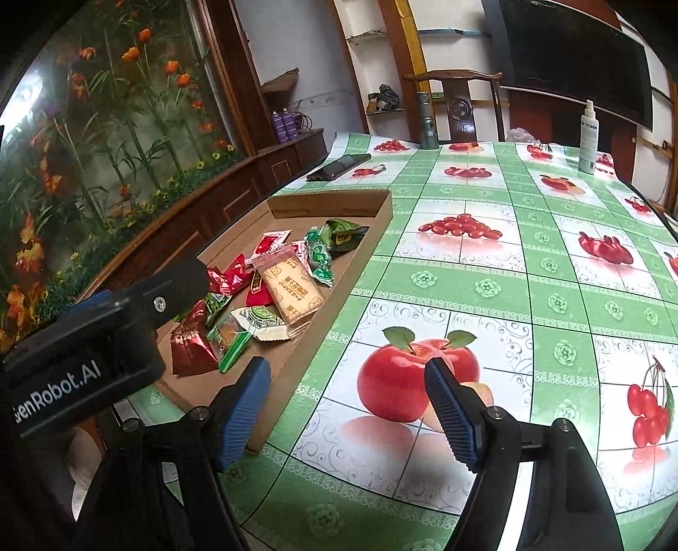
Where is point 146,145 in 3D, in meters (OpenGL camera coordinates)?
(-0.864, 0.634, -0.743)

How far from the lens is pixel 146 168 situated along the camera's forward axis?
30.52 inches

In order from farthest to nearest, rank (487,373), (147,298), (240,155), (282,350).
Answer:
(240,155), (282,350), (487,373), (147,298)

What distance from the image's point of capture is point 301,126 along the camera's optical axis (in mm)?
1500

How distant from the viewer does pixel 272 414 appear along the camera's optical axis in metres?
0.14

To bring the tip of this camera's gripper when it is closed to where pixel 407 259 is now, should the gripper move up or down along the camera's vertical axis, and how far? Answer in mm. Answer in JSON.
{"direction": "up", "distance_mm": 68}

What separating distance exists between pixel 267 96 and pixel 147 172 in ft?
3.27

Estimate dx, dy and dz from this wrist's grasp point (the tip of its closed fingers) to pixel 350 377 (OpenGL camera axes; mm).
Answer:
(2, -21, -40)

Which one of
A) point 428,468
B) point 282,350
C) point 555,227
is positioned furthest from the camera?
point 555,227

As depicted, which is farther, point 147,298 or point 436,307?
point 436,307

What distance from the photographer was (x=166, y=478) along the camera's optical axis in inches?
4.77

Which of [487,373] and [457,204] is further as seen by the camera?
[457,204]

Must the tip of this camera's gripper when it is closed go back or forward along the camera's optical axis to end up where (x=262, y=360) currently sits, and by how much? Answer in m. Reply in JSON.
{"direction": "back", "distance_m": 0.021}

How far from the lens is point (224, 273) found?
27.0 centimetres

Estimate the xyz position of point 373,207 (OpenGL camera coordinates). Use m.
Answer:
(0.035, 0.106, -0.315)

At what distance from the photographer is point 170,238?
0.88 metres

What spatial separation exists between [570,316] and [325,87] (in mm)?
1878

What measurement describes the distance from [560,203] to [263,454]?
1.485 ft

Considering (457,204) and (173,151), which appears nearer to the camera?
(457,204)

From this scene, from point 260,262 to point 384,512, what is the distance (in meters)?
0.23

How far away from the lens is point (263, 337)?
189 millimetres

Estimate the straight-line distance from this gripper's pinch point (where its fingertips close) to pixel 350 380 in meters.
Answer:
0.04

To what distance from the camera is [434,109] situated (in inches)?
47.69

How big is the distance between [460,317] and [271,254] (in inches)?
7.05

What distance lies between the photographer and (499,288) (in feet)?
0.63

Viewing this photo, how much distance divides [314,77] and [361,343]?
189.5 centimetres

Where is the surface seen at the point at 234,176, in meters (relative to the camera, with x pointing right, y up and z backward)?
(-0.572, 0.593, -1.154)
